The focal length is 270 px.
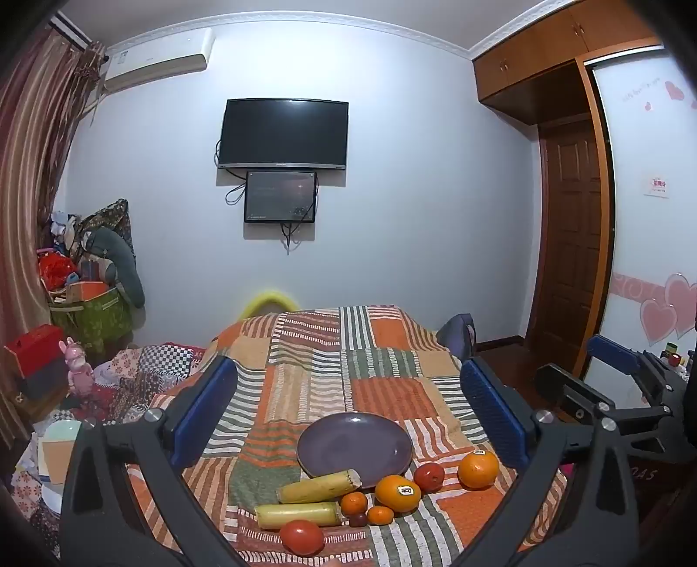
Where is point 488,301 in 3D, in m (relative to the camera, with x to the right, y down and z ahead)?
(1.089, 0.157, 1.907)

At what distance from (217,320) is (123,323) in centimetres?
63.9

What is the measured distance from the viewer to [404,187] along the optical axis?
5.156 feet

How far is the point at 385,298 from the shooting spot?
1692 mm

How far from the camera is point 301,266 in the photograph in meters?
1.534

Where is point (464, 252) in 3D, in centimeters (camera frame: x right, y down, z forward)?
(80.6, -20.0, 176.1)

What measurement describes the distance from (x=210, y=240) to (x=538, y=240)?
2450 mm

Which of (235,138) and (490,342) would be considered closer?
(235,138)

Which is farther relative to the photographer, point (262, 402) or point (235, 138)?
point (235, 138)

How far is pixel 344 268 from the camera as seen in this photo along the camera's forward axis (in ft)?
5.228

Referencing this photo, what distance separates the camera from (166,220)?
1283 mm

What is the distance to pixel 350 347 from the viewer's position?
0.759 m

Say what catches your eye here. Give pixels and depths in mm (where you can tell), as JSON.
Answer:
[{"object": "dark small fruit", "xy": [358, 519]}, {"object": "cloth-covered table", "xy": [384, 362], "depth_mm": 697}, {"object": "wooden door", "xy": [571, 262], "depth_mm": 1532}, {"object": "empty purple plate", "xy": [355, 443], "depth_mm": 409}]

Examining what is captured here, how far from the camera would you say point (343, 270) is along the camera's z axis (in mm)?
1593

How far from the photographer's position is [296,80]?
50.52 inches

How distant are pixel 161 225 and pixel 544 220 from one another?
279.0cm

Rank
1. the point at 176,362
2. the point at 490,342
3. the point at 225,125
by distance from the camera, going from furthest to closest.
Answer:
the point at 490,342, the point at 225,125, the point at 176,362

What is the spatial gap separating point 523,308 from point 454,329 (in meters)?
0.976
